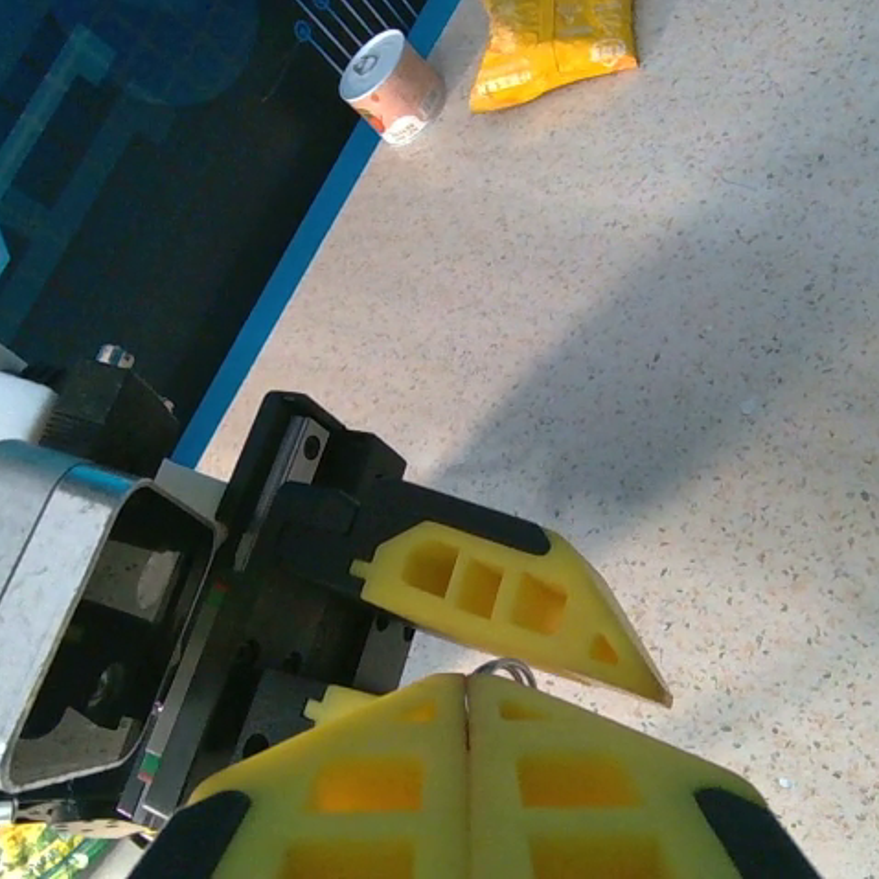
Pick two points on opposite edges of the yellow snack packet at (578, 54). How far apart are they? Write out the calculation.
Actual size ≈ 11.4 cm
Opposite edges: (486, 54), (635, 54)
Apparent size = 635 - 486 = 149 px
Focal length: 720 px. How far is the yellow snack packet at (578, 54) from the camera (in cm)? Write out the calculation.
Depth = focal length · actual size / apparent size = 720 · 11.4 / 149 = 55.1 cm
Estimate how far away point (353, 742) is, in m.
0.073
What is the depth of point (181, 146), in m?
0.651
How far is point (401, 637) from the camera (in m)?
0.193
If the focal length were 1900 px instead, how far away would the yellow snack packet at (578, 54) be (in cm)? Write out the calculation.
Depth = focal length · actual size / apparent size = 1900 · 11.4 / 149 = 145.4 cm
